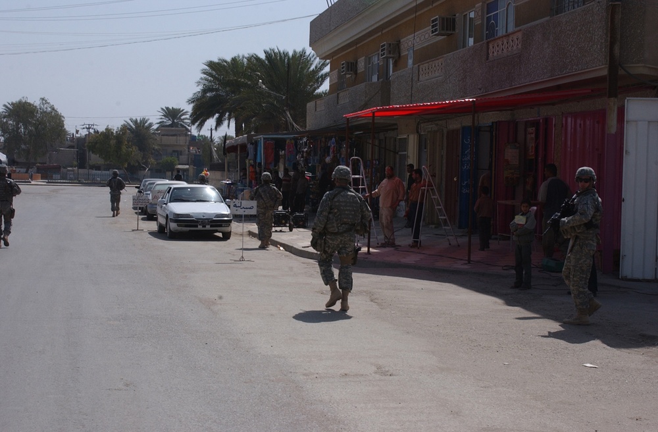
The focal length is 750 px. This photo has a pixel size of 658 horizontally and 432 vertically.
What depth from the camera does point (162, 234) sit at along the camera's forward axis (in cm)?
2061

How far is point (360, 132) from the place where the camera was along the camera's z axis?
24.9 m

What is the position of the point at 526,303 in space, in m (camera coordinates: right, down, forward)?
(2.70, 1.20, 10.21)

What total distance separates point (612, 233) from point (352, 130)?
13179 millimetres

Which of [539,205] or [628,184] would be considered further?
[539,205]

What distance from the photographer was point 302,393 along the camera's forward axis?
556cm

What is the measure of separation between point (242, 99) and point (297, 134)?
16.1 meters

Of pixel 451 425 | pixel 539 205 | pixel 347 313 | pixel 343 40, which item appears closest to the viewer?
pixel 451 425

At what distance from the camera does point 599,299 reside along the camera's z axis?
10484 mm

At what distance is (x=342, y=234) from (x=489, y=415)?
4.18 m

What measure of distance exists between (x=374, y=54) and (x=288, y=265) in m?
13.9

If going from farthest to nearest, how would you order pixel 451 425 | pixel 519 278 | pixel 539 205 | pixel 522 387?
1. pixel 539 205
2. pixel 519 278
3. pixel 522 387
4. pixel 451 425

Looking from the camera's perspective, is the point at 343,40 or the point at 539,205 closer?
the point at 539,205

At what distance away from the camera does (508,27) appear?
17.1 meters

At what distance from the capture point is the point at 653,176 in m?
11.7

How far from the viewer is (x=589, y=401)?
566 centimetres

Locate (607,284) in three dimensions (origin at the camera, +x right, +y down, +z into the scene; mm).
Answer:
(4274, 1045, 11469)

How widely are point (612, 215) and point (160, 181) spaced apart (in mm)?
20416

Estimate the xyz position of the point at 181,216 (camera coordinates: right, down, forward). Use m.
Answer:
(-3.74, 0.01, 18.95)

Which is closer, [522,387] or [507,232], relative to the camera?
[522,387]

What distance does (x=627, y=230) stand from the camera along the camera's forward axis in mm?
11773

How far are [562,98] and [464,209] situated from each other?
6.68 metres

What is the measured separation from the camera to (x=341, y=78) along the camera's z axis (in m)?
30.7
